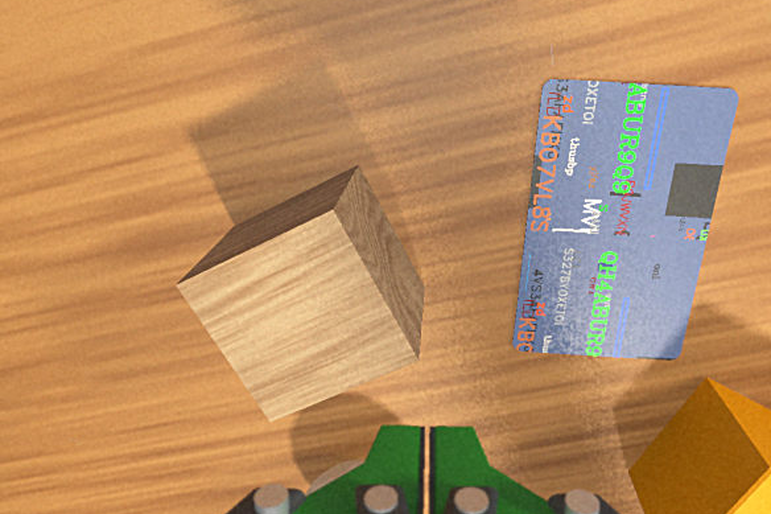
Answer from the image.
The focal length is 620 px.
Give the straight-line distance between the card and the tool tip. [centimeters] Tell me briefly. The separation between the fingertips and the card measures 10.6cm.
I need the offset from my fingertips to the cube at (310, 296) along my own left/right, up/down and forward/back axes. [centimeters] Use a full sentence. To land the fingertips on the cube at (310, 296), translate the gripper 2.8cm to the left, 0.7cm up and 4.8cm forward.
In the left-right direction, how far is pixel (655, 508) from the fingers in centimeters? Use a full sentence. The side offset from the fingertips to pixel (655, 508) works out to 7.1cm to the right.
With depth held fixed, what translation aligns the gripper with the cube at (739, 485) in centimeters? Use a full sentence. In the plane perpendicular to the gripper's axis, the tool must move to align with the cube at (739, 485) by 8.5cm to the right and 5.0cm down.
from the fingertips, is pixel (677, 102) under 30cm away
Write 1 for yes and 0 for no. 1
